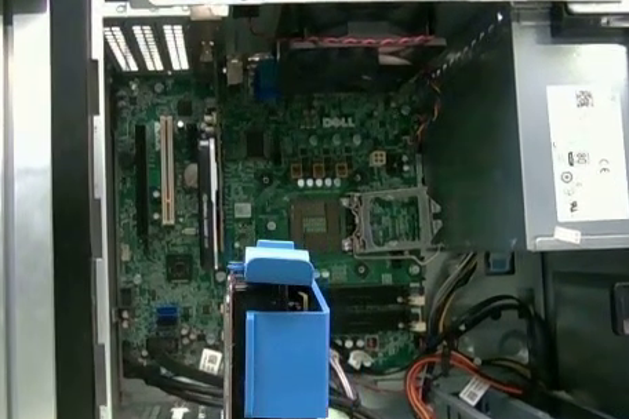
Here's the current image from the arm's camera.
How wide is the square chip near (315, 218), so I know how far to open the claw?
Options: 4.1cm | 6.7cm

4.1cm

